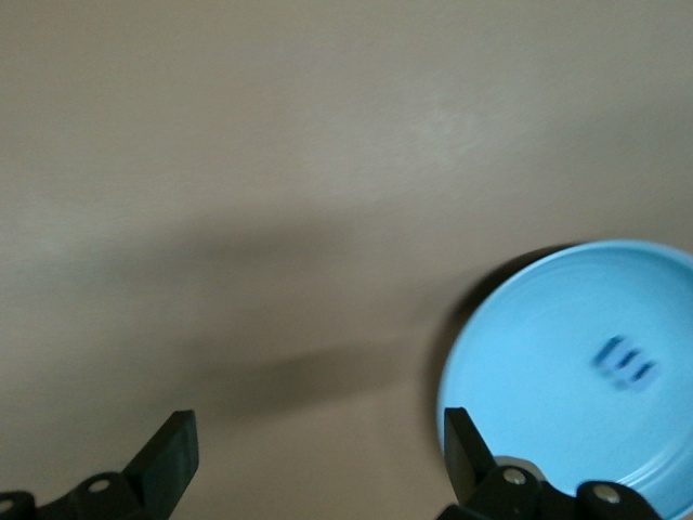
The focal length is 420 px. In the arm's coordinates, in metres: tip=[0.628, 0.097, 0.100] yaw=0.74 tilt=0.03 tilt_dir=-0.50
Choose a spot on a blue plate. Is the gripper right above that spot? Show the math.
Blue plate: at (569, 368)
Going straight down, the gripper lands at: (328, 333)
Gap right in the image ≈ 0.154 m
Gap up in the image ≈ -0.026 m
Image right, in the arm's axes = (cos(yaw), sin(yaw)) = (cos(0.74), sin(0.74)) = (0.738, 0.674)
Image up, in the arm's axes = (-sin(yaw), cos(yaw)) = (-0.674, 0.738)
Move = gap right × image right + gap up × image up = 0.154 × (0.738, 0.674) + (-0.026) × (-0.674, 0.738) = (0.131, 0.085) m
Goal = tip + move = (0.628, 0.097) + (0.131, 0.085) = (0.759, 0.182) m
Length of the move = √(0.131² + 0.085²) = 0.156 m
Lined up (within 0.02 m)? 0.156 ≥ 0.02, so no
